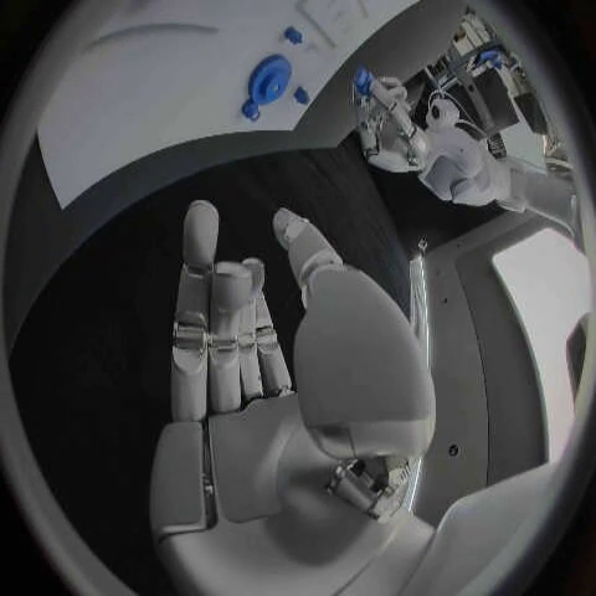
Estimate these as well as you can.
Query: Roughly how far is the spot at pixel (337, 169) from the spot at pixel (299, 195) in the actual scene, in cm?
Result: about 73.1 centimetres
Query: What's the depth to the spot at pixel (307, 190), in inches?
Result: about 41.0 inches
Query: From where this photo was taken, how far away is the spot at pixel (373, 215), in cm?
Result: about 171.0 centimetres
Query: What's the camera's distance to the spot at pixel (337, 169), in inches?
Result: about 55.0 inches
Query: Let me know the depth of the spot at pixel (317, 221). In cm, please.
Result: about 104.2 centimetres
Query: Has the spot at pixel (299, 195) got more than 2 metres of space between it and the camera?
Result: no
